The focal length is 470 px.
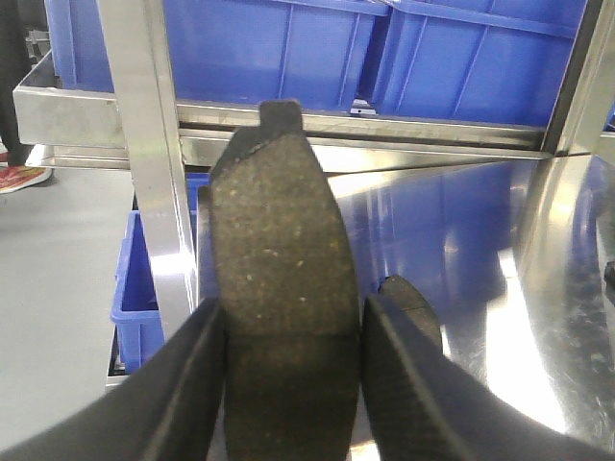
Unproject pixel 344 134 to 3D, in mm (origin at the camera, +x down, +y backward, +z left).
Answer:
(-111, -696, -71)

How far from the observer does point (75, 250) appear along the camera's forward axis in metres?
1.85

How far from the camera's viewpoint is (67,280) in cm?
168.8

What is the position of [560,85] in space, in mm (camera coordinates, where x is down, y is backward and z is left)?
(-184, -707, -392)

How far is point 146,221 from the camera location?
631 millimetres

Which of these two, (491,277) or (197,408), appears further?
(491,277)

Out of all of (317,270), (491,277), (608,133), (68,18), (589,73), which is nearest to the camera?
(317,270)

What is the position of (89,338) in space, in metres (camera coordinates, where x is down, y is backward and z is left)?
(0.391, -1.454, 0.627)

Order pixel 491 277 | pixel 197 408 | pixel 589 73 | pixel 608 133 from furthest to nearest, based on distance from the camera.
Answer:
pixel 608 133 → pixel 589 73 → pixel 491 277 → pixel 197 408

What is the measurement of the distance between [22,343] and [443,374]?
5.379ft

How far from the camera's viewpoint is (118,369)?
929mm

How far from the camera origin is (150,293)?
104.5cm

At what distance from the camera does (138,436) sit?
0.213 feet

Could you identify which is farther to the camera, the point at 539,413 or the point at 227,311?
the point at 539,413

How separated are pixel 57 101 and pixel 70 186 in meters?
1.88

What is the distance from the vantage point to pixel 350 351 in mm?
109

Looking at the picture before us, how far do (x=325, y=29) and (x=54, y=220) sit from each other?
5.702ft

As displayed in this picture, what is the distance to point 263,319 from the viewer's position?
0.351 ft

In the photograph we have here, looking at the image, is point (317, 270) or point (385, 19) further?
point (385, 19)

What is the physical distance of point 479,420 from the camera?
6.9 cm

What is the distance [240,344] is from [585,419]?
0.35m

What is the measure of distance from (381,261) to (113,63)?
363 millimetres

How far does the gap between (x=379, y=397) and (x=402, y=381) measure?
0.02m
